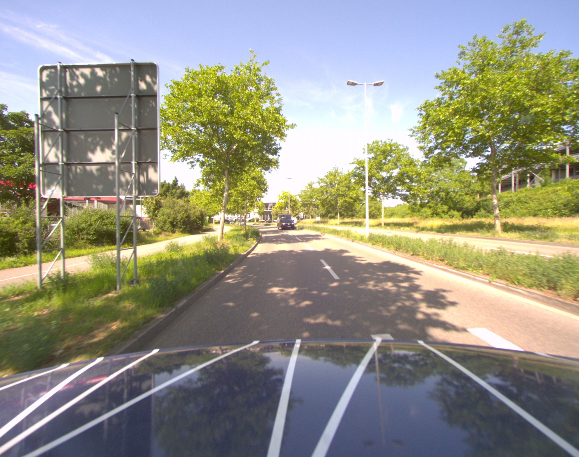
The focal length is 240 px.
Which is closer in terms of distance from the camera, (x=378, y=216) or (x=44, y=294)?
(x=44, y=294)

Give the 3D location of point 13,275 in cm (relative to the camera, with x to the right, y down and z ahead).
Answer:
(-914, 154, 832)

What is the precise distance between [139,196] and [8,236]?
8.87 meters

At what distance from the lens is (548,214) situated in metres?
26.1

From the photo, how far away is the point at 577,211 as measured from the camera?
23.6m

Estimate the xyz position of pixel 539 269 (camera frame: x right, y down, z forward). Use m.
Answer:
(5.44, 0.89, 4.97)

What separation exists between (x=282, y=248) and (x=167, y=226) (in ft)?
56.7

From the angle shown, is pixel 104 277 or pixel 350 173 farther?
pixel 350 173

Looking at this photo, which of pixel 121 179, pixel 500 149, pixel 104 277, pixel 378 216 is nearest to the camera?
pixel 121 179

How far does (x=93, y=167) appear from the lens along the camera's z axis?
18.7 ft

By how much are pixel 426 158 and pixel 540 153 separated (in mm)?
7030

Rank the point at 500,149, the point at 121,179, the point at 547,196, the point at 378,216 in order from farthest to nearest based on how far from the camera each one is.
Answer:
the point at 378,216 > the point at 547,196 > the point at 500,149 > the point at 121,179

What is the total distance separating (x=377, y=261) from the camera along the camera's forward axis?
9.06 m

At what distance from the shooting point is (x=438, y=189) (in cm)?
4236

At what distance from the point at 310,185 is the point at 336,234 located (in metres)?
43.4

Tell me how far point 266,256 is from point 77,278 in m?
6.64

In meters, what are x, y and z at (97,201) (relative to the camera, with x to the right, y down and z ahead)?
(-4.48, -0.62, 5.71)

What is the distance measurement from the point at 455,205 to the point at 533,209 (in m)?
11.7

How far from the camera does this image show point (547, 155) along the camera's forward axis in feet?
46.1

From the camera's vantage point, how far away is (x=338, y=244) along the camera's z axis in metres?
15.4

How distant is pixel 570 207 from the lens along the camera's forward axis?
2728 centimetres

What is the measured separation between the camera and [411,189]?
92.2 feet

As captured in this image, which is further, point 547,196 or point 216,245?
point 547,196
